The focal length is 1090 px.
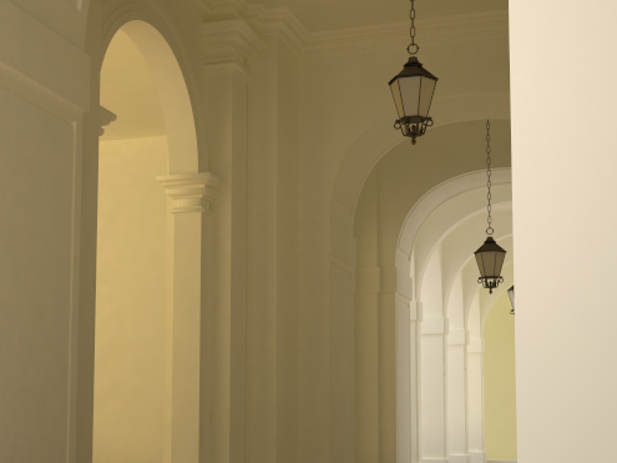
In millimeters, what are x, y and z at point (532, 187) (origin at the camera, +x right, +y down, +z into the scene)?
(222, -42, 1109)

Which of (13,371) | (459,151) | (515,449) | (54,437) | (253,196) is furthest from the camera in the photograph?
(515,449)

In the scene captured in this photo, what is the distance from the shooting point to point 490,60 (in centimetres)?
1459

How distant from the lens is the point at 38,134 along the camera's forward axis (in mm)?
7359

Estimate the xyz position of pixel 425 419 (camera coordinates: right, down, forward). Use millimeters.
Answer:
(2939, 4752, 27485)

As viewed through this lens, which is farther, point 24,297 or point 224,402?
point 224,402

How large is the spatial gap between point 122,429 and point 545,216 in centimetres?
1959

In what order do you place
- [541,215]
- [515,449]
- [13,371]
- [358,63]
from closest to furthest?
[541,215], [13,371], [358,63], [515,449]

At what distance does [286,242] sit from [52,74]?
23.1 ft

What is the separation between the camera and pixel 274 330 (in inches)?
541

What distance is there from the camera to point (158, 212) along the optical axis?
67.3 ft

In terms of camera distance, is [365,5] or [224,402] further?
[365,5]

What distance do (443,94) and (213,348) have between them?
4612mm

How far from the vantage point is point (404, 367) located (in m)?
19.5

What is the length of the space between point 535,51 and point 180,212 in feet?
39.7

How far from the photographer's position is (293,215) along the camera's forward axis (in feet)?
48.3

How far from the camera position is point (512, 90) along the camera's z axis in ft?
3.71

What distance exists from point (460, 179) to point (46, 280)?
42.1ft

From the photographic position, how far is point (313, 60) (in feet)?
50.1

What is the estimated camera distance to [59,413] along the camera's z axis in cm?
740

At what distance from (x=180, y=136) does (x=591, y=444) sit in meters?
12.3

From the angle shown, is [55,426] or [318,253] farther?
[318,253]

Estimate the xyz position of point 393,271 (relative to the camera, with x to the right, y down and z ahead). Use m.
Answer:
(1.46, 0.70, 19.06)
